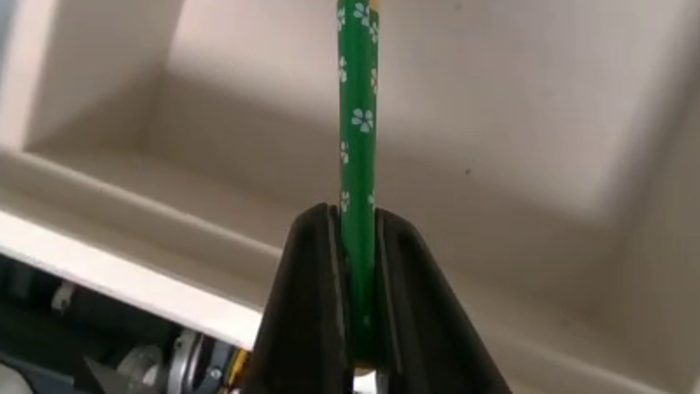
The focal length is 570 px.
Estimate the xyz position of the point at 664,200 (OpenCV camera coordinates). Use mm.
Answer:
(181, 3, 346)

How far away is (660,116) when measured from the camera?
1.221ft

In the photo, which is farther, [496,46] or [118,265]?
[496,46]

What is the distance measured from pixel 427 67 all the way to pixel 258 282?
7.82 inches

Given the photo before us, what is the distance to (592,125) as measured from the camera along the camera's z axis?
37.9 centimetres

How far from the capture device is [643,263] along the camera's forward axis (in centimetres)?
34.2

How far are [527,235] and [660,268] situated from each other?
8.8 centimetres

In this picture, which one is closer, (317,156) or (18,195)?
(18,195)

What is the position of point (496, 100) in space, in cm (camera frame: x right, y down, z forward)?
(9.2, -6.1, 38.1)

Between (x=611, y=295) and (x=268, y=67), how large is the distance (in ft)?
0.872

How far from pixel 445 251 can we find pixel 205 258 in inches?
7.45

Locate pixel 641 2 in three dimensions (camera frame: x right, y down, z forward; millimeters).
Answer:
(174, -116, 365)

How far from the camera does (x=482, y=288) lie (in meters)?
0.377

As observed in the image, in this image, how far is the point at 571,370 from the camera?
258 mm

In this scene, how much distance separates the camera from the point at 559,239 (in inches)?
15.31

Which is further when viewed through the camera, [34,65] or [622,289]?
[622,289]

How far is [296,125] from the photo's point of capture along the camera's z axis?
393 mm

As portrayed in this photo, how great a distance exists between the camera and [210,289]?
22.8 cm

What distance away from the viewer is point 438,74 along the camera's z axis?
381 mm

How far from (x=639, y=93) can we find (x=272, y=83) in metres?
0.234

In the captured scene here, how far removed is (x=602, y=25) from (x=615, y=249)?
141mm
